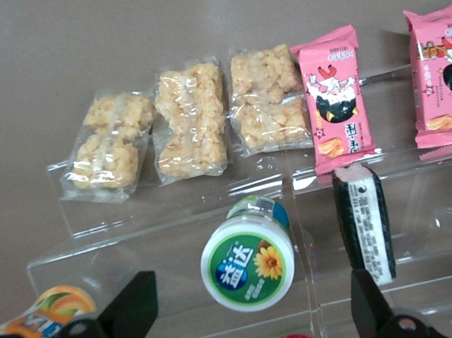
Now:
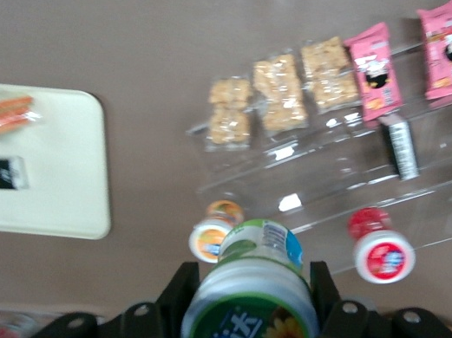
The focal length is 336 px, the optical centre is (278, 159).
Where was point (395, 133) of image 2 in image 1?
[356, 196]
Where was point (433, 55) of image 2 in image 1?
[426, 79]
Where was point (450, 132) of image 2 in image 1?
[450, 203]
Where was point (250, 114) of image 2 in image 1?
[141, 148]
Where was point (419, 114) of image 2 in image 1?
[402, 170]
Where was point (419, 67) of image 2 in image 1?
[405, 101]
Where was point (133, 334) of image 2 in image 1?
on the gripper
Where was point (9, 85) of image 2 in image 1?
out of view
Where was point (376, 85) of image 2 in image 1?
[334, 117]
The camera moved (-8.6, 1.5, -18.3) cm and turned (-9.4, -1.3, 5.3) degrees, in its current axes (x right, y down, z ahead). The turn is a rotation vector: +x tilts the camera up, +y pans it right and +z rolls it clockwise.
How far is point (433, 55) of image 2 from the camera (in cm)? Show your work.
Match in image 1: (426, 79)
Lens distortion: small
Corrected for the turn = (426, 79) rotated by (9.4, 1.3, -5.3) degrees = (433, 2)
Shift in y = 2 - 55 = -53 px
Pixels from centre = 2 - 159 = -157 px
Depth = (focal length * move down - pixels from centre * move ahead) / shift = (336 * 1.5 - (-157) * (-18.3)) / (-53) = (504 - 2873.1) / (-53) = -2369.1 / (-53) = 44.7 cm
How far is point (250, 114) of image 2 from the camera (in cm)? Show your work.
Match in image 1: (141, 148)
Lens distortion: small
Corrected for the turn = (141, 148) rotated by (9.4, 1.3, -5.3) degrees = (145, 105)
Shift in x = 145 - 250 = -105 px
Pixels from centre = 145 - 278 = -133 px
Depth = (focal length * move right - pixels from centre * move ahead) / shift = (336 * (-8.6) - (-133) * (-18.3)) / (-105) = (-2889.6 - 2433.9) / (-105) = -5323.5 / (-105) = 50.7 cm
